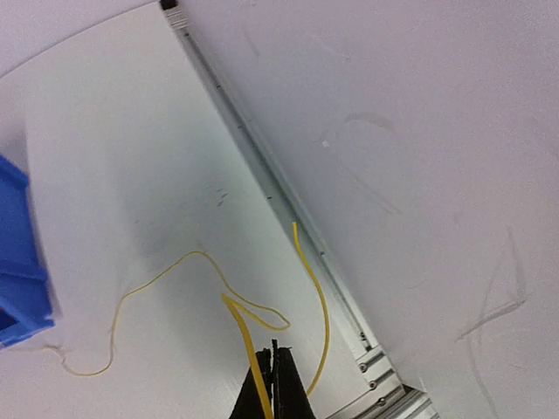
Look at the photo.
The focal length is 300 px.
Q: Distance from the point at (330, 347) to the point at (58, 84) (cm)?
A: approx. 54.7 cm
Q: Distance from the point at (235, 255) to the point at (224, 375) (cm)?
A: approx. 13.7 cm
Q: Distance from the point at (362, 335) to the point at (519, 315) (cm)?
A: approx. 22.0 cm
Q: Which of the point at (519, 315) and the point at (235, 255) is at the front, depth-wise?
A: the point at (519, 315)
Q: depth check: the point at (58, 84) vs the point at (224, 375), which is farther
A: the point at (58, 84)
